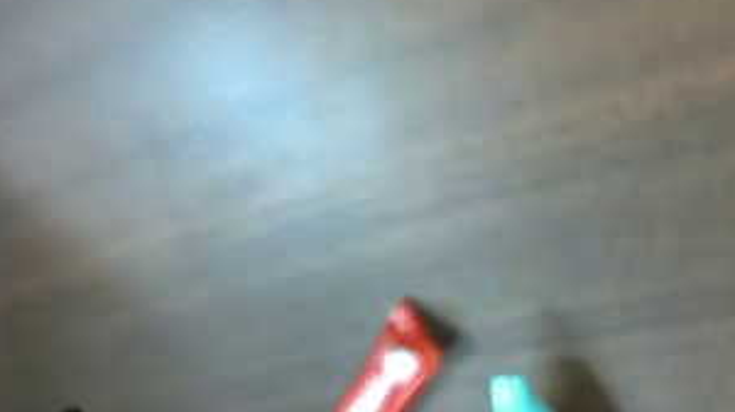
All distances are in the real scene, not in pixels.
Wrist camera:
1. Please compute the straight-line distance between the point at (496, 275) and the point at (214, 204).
About 6 inches apart.
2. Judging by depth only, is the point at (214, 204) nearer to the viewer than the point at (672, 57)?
No.
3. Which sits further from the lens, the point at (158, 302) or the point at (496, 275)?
It's the point at (158, 302).
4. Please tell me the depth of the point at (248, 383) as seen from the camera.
The depth is 16 inches.
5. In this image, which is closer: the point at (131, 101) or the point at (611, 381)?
The point at (611, 381).
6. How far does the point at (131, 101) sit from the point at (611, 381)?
Estimated: 11 inches.
